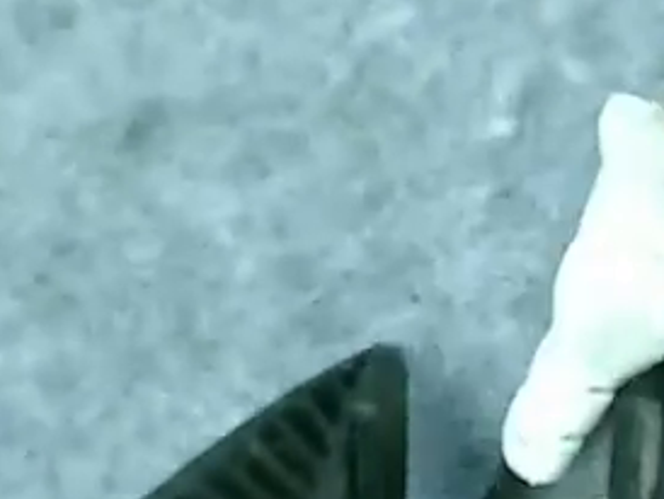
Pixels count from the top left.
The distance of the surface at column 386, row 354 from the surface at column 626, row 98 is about 4 cm.
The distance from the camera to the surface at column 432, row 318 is 12 cm.
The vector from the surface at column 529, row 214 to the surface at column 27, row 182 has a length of 5 cm.
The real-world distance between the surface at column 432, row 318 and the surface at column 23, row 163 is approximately 5 cm.
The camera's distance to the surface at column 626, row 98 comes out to 10 cm.
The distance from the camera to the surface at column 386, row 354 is 12 cm.
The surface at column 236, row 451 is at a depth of 10 cm.
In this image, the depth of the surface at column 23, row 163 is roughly 12 cm.
